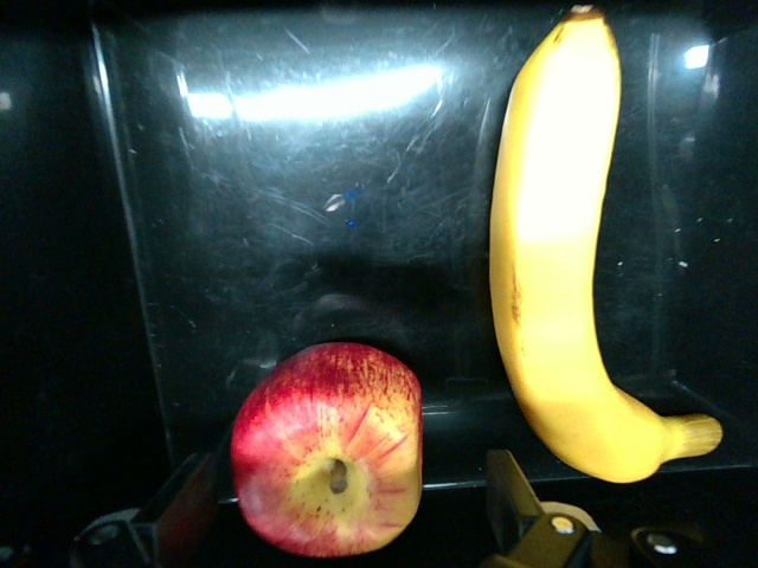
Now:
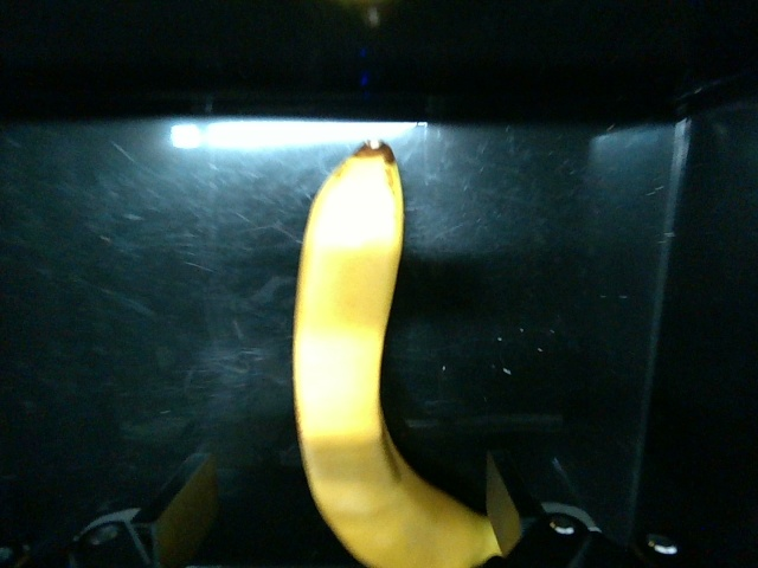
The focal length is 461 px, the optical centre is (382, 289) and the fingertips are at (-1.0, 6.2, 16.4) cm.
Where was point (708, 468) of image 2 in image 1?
out of view
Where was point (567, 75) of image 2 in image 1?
out of view
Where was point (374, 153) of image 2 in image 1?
[589, 16]
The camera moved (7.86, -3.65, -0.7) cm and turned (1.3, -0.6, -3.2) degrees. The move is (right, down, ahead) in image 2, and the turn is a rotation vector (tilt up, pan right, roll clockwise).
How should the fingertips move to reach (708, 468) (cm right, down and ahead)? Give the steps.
Same point in image 1: out of view, so can't triangulate
Estimated depth ≈ 17.9 cm
Right of the camera ≈ 12.8 cm
Down from the camera ≈ 7.0 cm
From the fingertips = (right, down, depth) − fingertips = (12.8, 7.0, 17.9) − (-1.0, 6.2, 16.4) = (13.8, 0.8, 1.5) cm
Between the fingers? no
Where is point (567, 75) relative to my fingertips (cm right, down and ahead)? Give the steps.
Same point in image 1: out of view, so can't triangulate
Estimated depth ≈ 16.3 cm
Right of the camera = (x − centre x) × depth / focal length = (567 − 382) × 16.3 / 461 = 6.5 cm
Down from the camera = (y − centre y) × depth / focal length = (75 − 289) × 16.3 / 461 = -7.6 cm
From the fingertips = (right, down, depth) − fingertips = (6.5, -7.6, 16.3) − (-1.0, 6.2, 16.4) = (7.5, -13.8, -0.1) cm
Between the fingers? no
